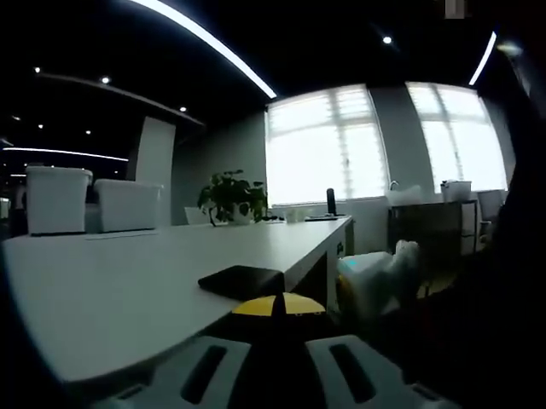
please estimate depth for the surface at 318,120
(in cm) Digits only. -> 246.2
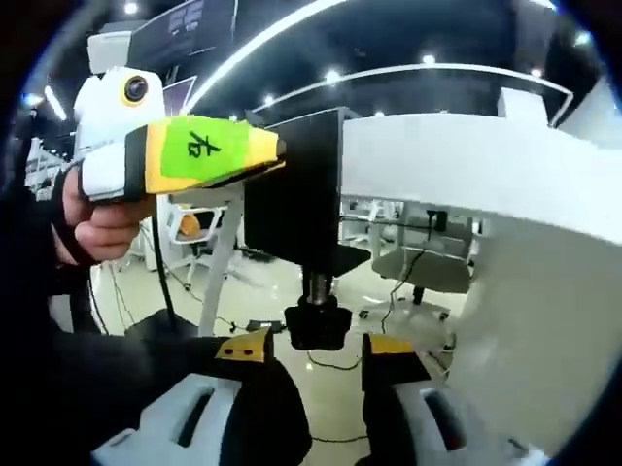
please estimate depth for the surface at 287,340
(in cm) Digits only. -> 93.9
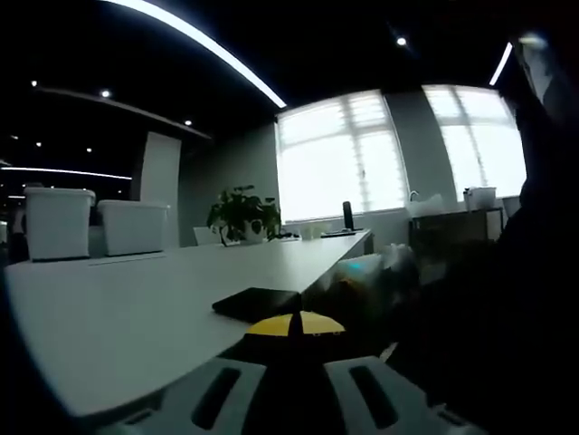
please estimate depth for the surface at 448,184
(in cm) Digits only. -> 183.0
